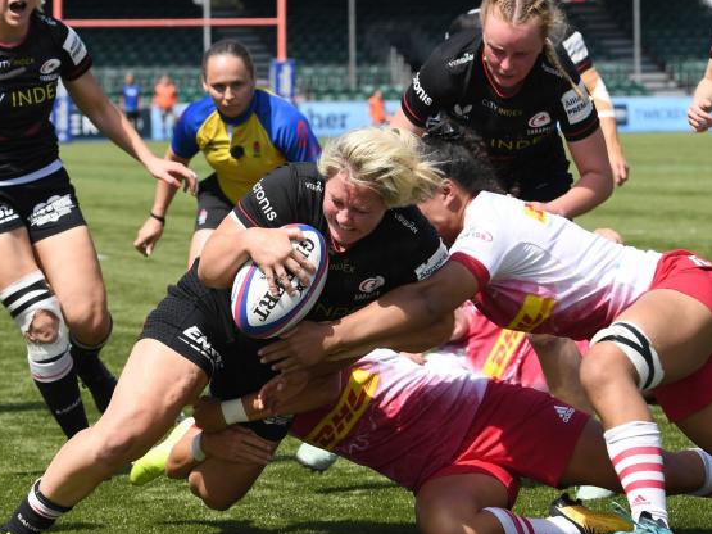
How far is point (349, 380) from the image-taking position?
509 inches

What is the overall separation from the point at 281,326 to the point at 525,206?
3.36 ft

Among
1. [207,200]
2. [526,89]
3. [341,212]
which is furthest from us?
[207,200]

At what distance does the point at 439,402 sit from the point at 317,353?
4.34 ft

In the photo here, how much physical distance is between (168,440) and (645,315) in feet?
9.06

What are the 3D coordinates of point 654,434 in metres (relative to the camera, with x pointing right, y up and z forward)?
(0.90, -0.50, 11.51)

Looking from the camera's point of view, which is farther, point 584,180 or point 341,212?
point 584,180

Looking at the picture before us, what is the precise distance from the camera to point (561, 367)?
14352 mm

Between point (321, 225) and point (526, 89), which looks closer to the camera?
point (321, 225)

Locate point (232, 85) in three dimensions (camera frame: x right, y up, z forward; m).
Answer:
(-0.56, 0.83, 17.48)

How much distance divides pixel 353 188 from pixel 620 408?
1035mm

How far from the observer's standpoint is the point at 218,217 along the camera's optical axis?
18210 millimetres

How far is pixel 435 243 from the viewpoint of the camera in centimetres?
1186

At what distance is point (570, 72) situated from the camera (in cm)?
1541

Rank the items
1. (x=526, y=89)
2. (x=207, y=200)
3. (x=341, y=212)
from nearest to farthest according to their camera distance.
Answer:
(x=341, y=212) → (x=526, y=89) → (x=207, y=200)

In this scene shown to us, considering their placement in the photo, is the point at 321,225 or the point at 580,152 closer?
the point at 321,225

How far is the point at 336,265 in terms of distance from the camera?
11837 mm

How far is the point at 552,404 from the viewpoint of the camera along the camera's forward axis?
42.7 feet

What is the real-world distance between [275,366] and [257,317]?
16.1 inches

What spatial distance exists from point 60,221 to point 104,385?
4.22 feet

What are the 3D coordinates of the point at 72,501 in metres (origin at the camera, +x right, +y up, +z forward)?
(-0.90, -0.74, 12.16)

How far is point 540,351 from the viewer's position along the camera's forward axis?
47.1 ft

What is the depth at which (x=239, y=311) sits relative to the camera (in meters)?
11.7
